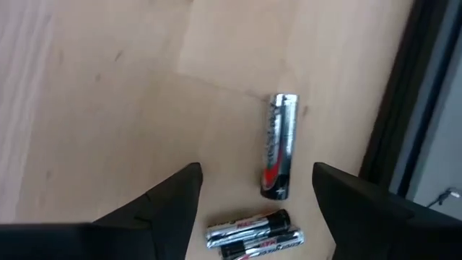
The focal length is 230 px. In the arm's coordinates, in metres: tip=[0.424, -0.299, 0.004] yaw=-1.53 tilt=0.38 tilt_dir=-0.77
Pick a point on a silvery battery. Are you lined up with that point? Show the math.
Silvery battery: pixel (281, 127)
Where the gripper would land: (255, 170)
Gap right in the image ≈ 0.008 m
Gap up in the image ≈ 0.021 m
Image right, in the arm's axes = (cos(yaw), sin(yaw)) = (cos(-1.53), sin(-1.53)) = (0.041, -0.999)
Image up, in the arm's axes = (-sin(yaw), cos(yaw)) = (0.999, 0.041)
Move = gap right · image right + gap up · image up = 0.008 · (0.041, -0.999) + 0.021 · (0.999, 0.041) = (0.021, -0.007) m
Target = tip + move = (0.424, -0.299) + (0.021, -0.007) = (0.445, -0.306) m
Length of the move = √(0.021² + (-0.007)²) = 0.022 m
Lined up (within 0.02 m)? 0.022 ≥ 0.02, so no
